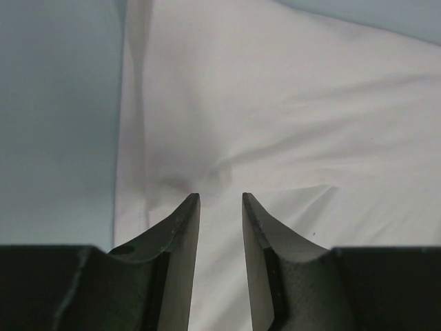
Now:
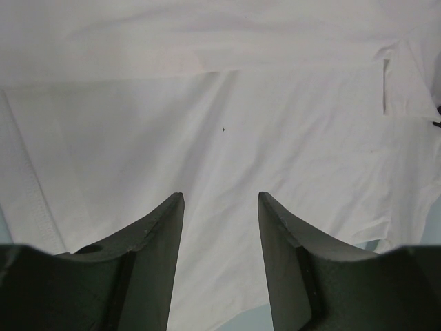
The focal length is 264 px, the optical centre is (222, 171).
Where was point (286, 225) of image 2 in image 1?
on the gripper
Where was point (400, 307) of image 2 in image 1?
on the gripper
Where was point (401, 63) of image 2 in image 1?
out of view
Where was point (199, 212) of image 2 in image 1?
hidden
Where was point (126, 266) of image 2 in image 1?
on the gripper
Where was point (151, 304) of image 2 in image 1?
on the gripper
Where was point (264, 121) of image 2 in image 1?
[370, 160]
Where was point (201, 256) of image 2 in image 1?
hidden
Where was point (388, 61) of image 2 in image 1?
out of view
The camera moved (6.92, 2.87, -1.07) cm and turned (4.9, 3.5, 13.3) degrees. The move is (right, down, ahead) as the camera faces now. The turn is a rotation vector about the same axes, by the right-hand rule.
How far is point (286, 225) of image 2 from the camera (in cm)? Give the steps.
Same point in image 1: it moves with the camera, so can't triangulate
Estimated depth ≈ 9.5 cm
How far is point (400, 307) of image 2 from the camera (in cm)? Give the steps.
Same point in image 1: it moves with the camera, so can't triangulate
Estimated depth ≈ 3.6 cm
